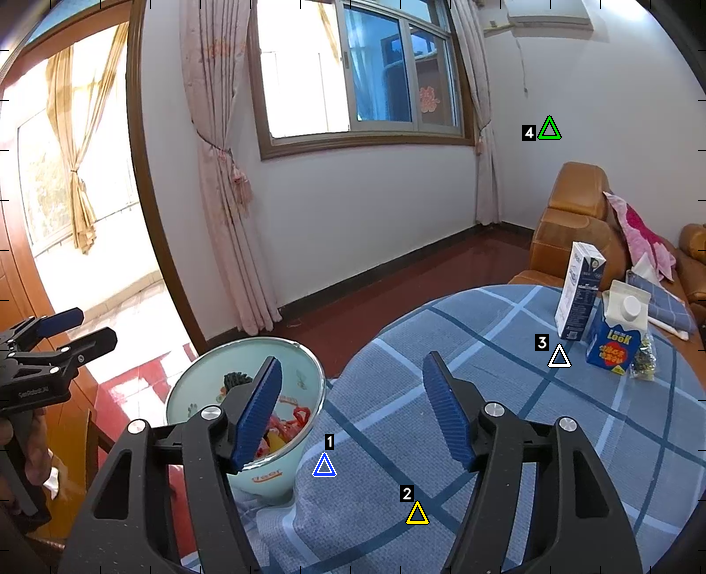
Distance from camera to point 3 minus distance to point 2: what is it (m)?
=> 0.12 metres.
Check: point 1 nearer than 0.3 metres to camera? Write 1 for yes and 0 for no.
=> 1
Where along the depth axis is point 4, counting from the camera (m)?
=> 1.55 metres.
